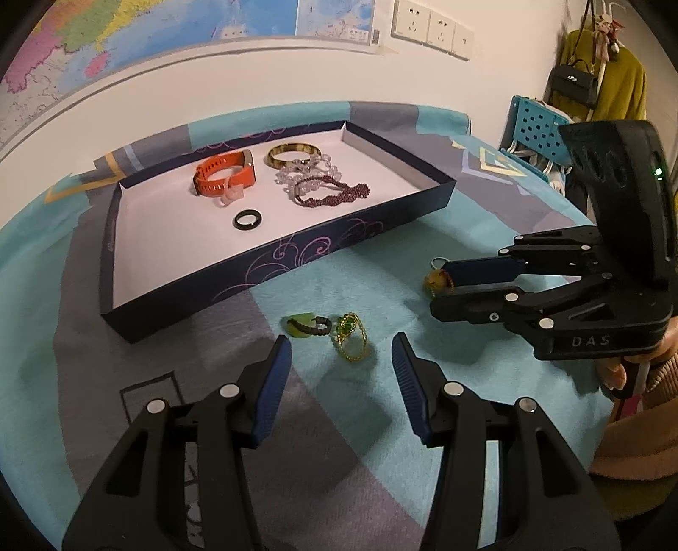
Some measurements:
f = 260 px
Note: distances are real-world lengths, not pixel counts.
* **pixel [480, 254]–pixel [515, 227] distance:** 0.093 metres
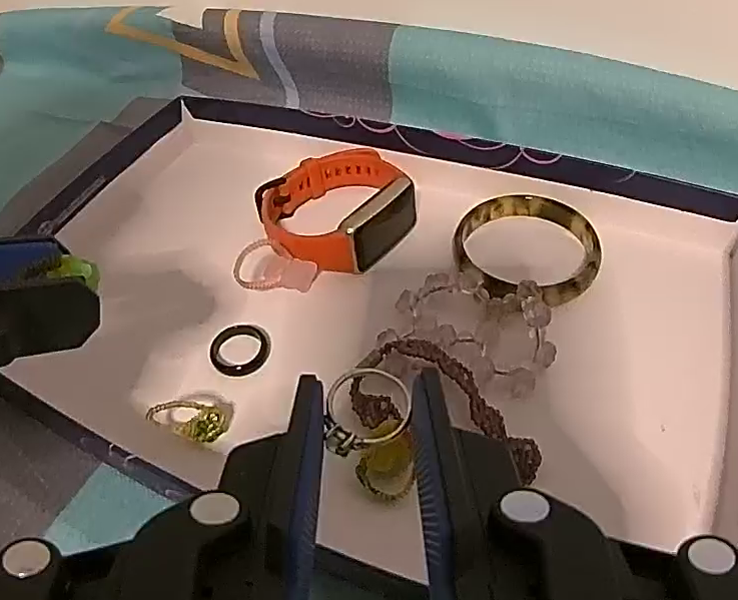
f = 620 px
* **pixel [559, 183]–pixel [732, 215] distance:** 0.079 metres
